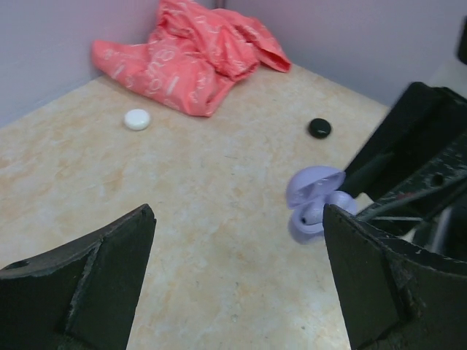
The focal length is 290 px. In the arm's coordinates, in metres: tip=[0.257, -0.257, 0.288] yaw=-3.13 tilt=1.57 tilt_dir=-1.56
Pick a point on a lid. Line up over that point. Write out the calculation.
Lid: at (315, 181)
Going straight down, the gripper lands at: (227, 329)
Error right in the picture ≈ 0.048 m
Error up in the picture ≈ 0.030 m
Picture right, in the arm's axes = (cos(yaw), sin(yaw)) = (cos(-3.13), sin(-3.13)) = (-1.000, -0.012)
Picture up, in the arm's axes = (-sin(yaw), cos(yaw)) = (0.012, -1.000)
Move = error right · picture right + error up · picture up = 0.048 · (-1.000, -0.012) + 0.030 · (0.012, -1.000) = (-0.048, -0.031) m
New position = tip + move = (0.257, -0.257) + (-0.048, -0.031) = (0.209, -0.288) m
Distance to move = √((-0.048)² + (-0.031)²) = 0.057 m
Lined up to begin with (within 0.02 m)? 0.057 ≥ 0.02, so no
